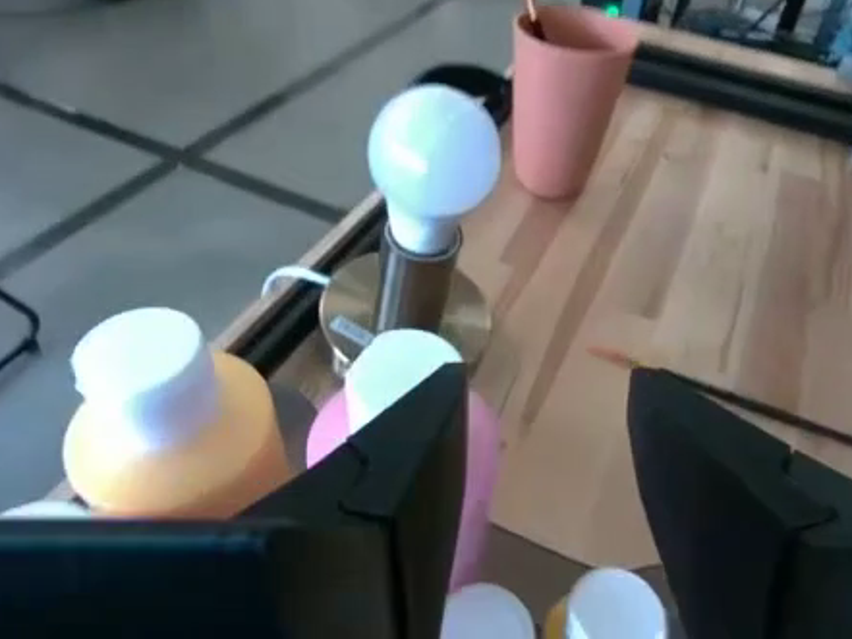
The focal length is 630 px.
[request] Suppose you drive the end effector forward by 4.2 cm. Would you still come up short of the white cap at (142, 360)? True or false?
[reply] False
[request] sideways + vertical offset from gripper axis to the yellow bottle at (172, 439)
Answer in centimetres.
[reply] Left: 8.6 cm, then down: 2.6 cm
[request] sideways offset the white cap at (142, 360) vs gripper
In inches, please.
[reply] Left: 3.5 in
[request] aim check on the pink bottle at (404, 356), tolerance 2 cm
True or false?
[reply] False
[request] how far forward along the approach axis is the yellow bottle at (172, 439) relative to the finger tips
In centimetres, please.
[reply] 2.8 cm
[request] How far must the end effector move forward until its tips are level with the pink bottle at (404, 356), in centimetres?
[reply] 3.6 cm
